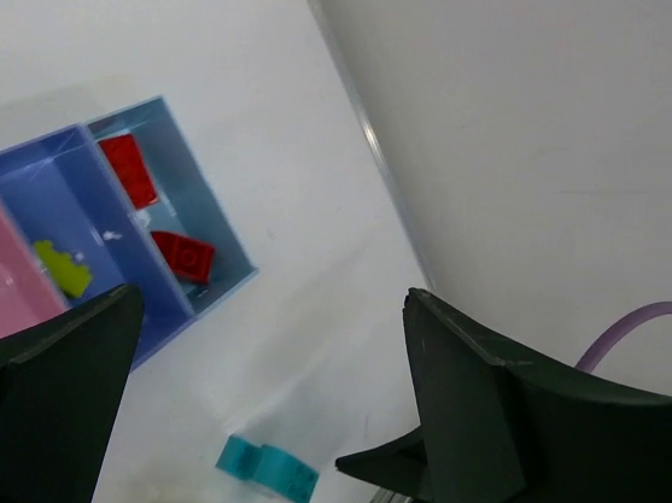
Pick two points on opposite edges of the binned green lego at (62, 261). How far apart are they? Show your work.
Real size ≈ 4.6 cm
Edges: (47, 240), (84, 292)
Size in the image = √((84 - 47)² + (292 - 240)²) = 64 px
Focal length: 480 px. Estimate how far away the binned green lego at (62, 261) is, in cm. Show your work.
Distance from the camera = focal length × real size / size in the image = 480 × 4.6 / 64 = 34.5 cm
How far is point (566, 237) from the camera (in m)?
0.617
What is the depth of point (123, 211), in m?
0.351
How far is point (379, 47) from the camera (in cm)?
66.7
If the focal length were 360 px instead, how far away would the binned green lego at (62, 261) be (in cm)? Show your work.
Distance from the camera = focal length × real size / size in the image = 360 × 4.6 / 64 = 25.9 cm
